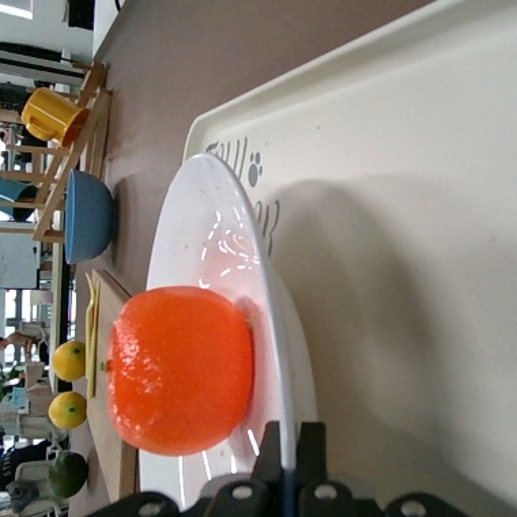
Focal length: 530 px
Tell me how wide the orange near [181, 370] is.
About 5.4 cm.
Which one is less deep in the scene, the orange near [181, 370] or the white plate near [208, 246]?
The orange.
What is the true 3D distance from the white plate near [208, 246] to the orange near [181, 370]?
About 7.5 cm.
